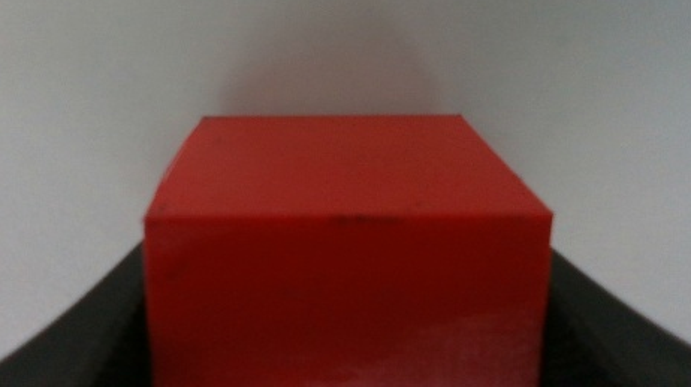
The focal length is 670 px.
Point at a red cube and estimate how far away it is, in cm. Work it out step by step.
Position in the image: (347, 242)
Opposite edges: (145, 251), (549, 251)
Size in the image = 549 − 145 = 404 px
Physical size ≈ 5.4 cm
Distance = focal length × physical size / size in the image = 670 × 5.4 / 404 = 9.0 cm
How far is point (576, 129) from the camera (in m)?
0.14
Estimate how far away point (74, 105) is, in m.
0.13
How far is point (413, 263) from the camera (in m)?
0.09
